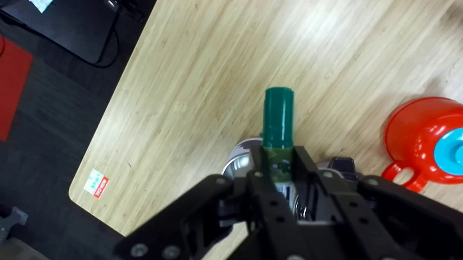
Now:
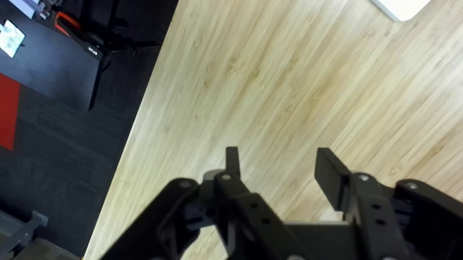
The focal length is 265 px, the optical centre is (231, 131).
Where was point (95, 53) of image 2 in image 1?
[113, 5]
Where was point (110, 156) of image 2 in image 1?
hidden
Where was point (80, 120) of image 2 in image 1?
[78, 115]
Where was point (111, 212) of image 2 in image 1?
[110, 120]
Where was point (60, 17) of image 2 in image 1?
out of view
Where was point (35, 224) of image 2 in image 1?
[13, 221]
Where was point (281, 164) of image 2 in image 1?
[248, 70]
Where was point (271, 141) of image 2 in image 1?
[241, 50]
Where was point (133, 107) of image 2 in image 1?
hidden
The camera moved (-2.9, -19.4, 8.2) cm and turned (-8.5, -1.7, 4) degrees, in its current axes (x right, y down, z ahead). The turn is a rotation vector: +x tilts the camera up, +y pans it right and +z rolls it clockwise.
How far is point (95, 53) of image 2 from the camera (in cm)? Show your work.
Same point in image 1: (113, 5)
Lens distortion: small
Without the rotation = (113, 5) rotated by (8.5, 1.7, -4) degrees = (102, -36)
Disparity in y = -36 - 53 = -89 px
Pixels from centre = -36 - 131 = -167 px
Depth = (focal length * move down - pixels from centre * move ahead) / disparity = (265 * (-19.4) - (-167) * 8.2) / (-89) = (-5141 - (-1369.4)) / (-89) = -3771.6 / (-89) = 42.4 cm
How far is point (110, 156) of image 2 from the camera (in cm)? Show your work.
Same point in image 1: hidden, so can't triangulate
Depth ~ 144.6 cm
